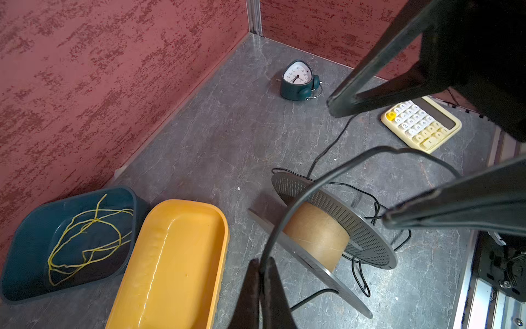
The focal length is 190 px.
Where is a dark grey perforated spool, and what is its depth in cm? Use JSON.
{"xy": [368, 246], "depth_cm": 23.6}
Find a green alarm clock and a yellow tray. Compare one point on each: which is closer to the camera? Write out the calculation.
Green alarm clock: at (300, 82), depth ≈ 47.0 cm
Yellow tray: at (170, 286), depth ≈ 35.6 cm
Comparison: 35.6 < 47.0
Closer: yellow tray
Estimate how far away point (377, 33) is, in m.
0.49
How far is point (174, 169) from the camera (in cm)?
46.2
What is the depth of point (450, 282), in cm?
32.3
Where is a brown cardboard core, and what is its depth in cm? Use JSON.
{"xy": [313, 229], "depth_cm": 24.3}
